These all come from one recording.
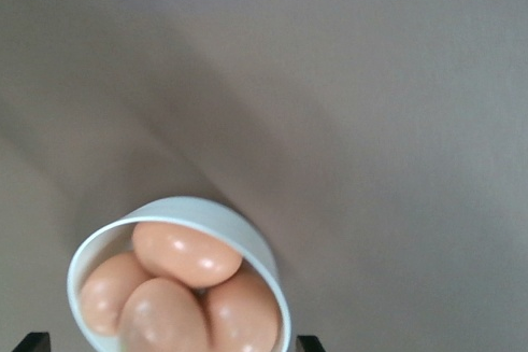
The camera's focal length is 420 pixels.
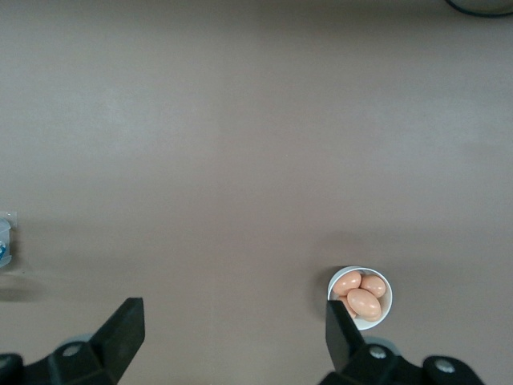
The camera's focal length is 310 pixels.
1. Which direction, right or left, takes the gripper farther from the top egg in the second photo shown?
left
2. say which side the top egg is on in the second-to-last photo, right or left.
left
